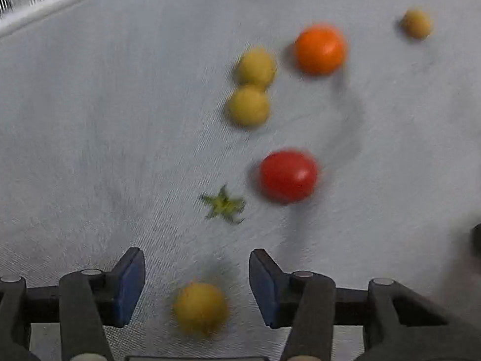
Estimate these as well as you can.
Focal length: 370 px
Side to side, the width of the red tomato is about 3 cm.
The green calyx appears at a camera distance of 20 cm.
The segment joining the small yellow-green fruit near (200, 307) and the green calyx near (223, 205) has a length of 6 cm.
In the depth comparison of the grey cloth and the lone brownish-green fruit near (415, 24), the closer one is the grey cloth.
